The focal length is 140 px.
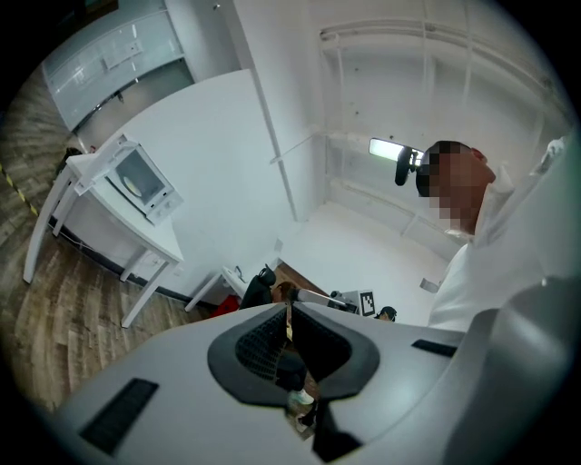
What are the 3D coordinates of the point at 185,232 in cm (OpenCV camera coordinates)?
(-105.1, -3.0, 120.3)

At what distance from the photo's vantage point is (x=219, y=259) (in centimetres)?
169.1

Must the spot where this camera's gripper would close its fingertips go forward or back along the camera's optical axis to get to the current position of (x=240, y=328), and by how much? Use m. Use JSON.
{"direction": "back", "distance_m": 0.042}

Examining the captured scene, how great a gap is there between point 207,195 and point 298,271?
5.649 feet

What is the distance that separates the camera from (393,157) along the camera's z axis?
128.4cm

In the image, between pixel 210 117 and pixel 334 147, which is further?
pixel 334 147

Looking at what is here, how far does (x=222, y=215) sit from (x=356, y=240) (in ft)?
7.096

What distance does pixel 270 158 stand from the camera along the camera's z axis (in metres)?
1.552

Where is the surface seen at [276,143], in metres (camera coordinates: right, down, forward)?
(-0.152, -1.090, 1.445)

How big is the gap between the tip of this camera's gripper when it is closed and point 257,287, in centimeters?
124.2

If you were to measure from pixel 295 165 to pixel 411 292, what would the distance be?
2.652 metres

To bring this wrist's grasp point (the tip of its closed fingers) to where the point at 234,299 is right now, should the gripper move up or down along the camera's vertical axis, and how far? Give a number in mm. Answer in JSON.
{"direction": "down", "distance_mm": 774}

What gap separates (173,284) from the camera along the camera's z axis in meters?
1.300

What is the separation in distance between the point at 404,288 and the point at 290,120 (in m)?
2.887

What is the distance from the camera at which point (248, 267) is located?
2213mm

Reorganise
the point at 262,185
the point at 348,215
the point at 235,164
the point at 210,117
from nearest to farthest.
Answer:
the point at 210,117, the point at 235,164, the point at 262,185, the point at 348,215

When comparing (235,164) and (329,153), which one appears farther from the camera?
(329,153)

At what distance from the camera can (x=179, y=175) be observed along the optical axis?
36.84 inches

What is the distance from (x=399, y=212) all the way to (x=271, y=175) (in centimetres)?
219.0

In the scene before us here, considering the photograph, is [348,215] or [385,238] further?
[348,215]

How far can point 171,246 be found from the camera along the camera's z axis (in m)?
0.707

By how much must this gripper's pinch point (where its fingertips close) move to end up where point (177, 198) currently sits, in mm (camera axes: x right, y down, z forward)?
(-705, -282, 594)

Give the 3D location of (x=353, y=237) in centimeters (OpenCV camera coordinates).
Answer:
(117.0, 4.6, 236.7)

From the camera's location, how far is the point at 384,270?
6.347ft

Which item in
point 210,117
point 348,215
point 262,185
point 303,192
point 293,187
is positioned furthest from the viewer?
point 348,215

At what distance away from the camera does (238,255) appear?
6.323 feet

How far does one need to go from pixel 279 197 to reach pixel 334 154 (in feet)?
4.337
